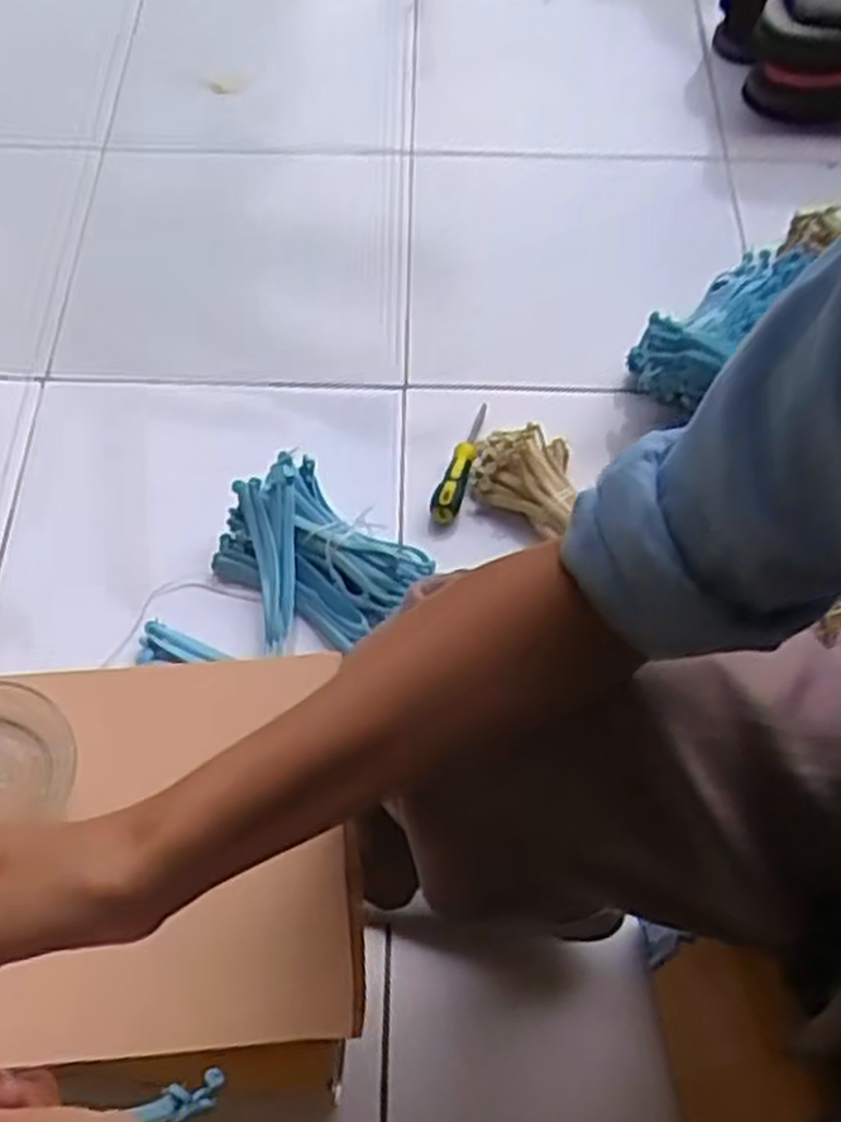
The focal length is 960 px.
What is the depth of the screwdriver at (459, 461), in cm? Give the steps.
Edges: (482, 404), (440, 529)
Actual size parallel to the image plane ≈ 13.4 cm
Size in the image = √((482 − 440)² + (529 − 404)²) = 132 px
Distance = focal length × actual size ÷ size in the image = 960 × 13.4 ÷ 132 = 97.5 cm
